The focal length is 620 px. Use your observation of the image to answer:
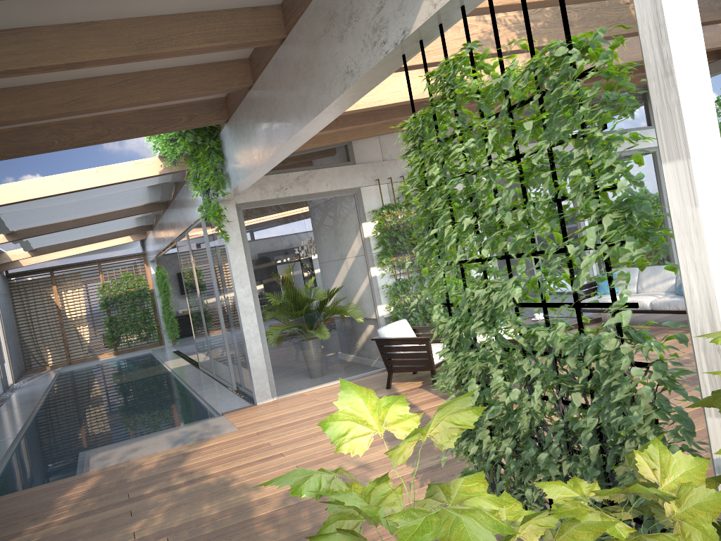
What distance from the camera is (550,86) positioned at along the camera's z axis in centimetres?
237

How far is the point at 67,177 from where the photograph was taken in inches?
340

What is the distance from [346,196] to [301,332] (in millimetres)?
2029

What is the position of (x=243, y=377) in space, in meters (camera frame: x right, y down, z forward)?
(-1.74, 1.58, 9.26)

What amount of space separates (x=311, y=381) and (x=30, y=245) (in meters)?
9.81

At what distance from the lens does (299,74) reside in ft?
15.1

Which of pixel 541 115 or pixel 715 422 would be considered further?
pixel 541 115

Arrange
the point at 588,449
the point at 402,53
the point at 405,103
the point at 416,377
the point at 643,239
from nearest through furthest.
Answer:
the point at 643,239 → the point at 588,449 → the point at 402,53 → the point at 405,103 → the point at 416,377

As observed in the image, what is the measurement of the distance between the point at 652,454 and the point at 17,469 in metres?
7.99

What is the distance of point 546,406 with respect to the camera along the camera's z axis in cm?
279

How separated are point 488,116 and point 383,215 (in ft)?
19.8

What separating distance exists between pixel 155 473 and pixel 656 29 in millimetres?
5624

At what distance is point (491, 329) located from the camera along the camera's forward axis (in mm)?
3013

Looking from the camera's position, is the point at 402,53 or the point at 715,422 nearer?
the point at 715,422

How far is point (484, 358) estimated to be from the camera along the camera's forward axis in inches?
126

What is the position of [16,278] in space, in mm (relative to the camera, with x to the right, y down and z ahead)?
(-11677, 275, 21198)

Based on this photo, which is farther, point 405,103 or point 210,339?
point 210,339

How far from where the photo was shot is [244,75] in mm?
5778

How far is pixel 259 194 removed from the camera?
8346 millimetres

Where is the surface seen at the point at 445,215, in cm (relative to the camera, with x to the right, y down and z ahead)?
(42, -27, 307)

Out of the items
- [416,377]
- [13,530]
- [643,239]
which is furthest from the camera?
[416,377]

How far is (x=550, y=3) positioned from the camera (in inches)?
178

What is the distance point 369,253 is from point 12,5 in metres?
5.78
